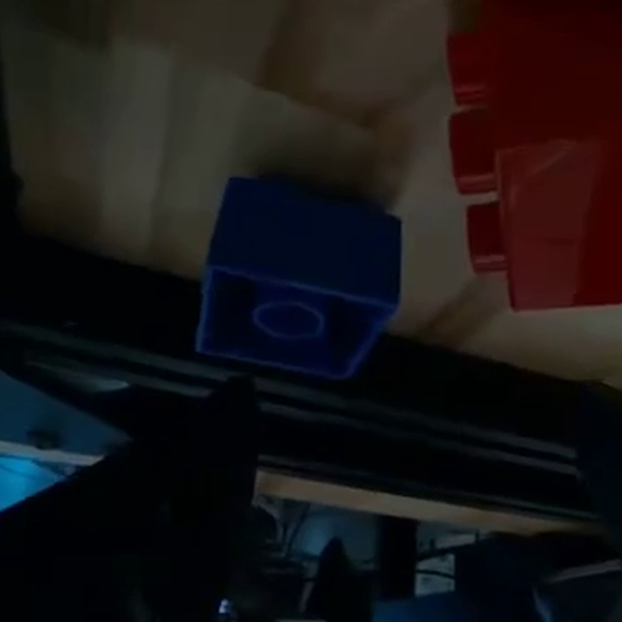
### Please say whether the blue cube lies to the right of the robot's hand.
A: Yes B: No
B: No

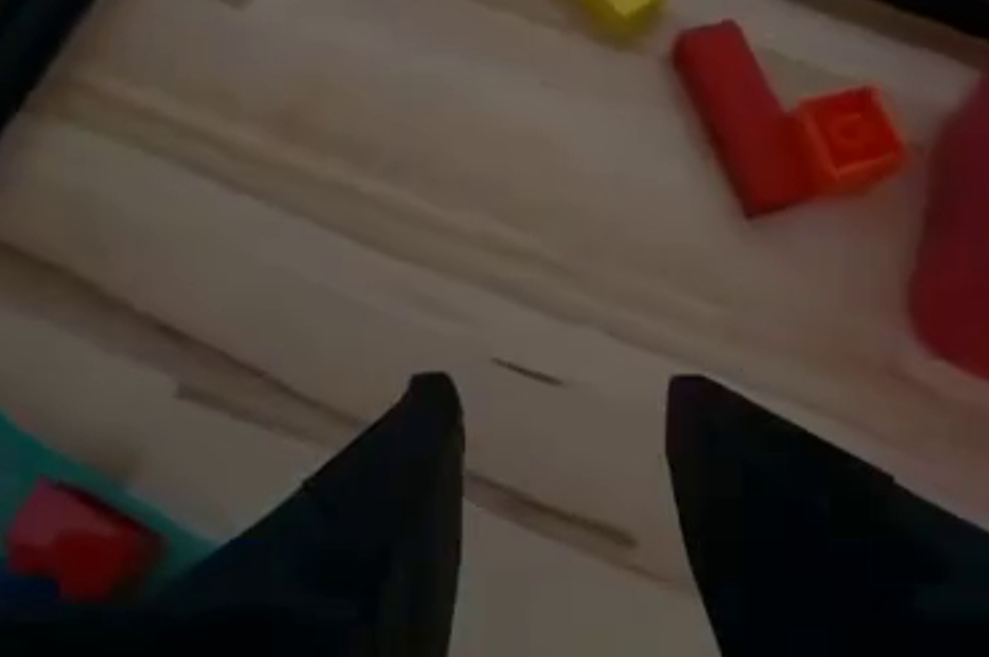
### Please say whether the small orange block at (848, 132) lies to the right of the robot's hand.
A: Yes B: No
A: Yes

